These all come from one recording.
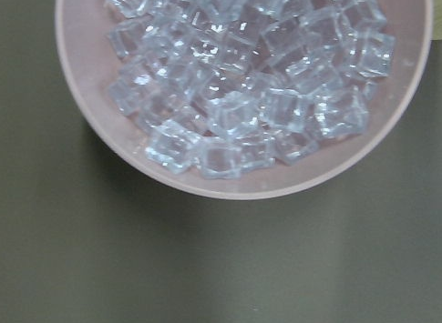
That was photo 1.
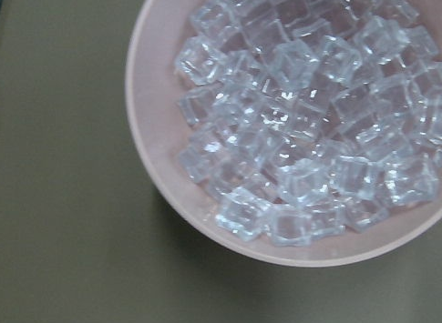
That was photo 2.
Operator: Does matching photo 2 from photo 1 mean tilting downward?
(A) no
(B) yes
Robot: A
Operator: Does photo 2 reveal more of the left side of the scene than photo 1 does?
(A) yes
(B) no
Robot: A
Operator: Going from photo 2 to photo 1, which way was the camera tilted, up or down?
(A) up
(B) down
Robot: B
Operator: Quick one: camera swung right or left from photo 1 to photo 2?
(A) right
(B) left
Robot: B
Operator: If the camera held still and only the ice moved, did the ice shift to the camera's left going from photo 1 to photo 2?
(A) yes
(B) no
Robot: B
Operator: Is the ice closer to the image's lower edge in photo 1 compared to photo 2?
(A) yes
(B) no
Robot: B
